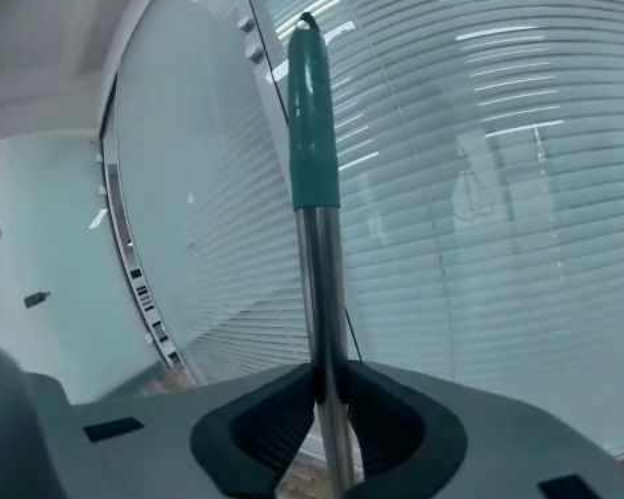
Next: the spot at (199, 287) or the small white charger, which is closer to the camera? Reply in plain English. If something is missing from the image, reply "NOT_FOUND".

NOT_FOUND

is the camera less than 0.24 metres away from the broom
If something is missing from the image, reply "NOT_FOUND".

Yes.

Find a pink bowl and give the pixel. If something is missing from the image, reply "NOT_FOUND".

NOT_FOUND

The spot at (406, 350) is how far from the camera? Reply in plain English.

Relative to the camera, the spot at (406, 350) sits at a depth of 0.288 metres.

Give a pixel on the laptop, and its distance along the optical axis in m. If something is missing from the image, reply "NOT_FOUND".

NOT_FOUND

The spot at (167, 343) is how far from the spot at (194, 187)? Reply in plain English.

distance from the spot at (194, 187) to the spot at (167, 343) is roughly 1.974 metres

